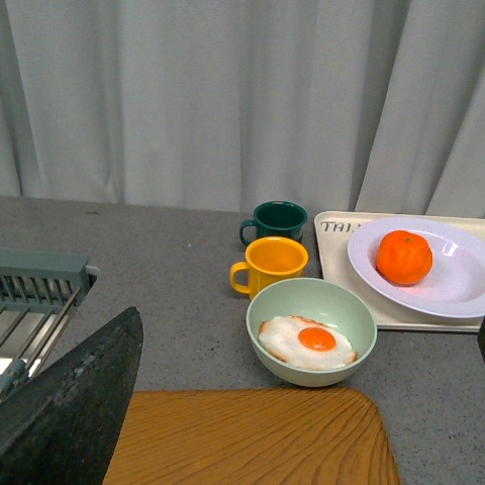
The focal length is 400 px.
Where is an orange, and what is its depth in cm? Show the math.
Pixel: (404, 257)
Opposite edges: (376, 258), (431, 258)
Size in pixels = 431 - 376 = 55 px
Actual size ~ 7.2 cm
Distance from the camera = focal length * actual size / size in pixels = 400 * 7.2 / 55 = 52.4 cm
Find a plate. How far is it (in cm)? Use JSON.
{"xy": [469, 282], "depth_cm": 57.8}
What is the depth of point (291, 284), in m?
0.468
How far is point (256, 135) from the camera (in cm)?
64.9
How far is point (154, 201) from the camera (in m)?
0.722
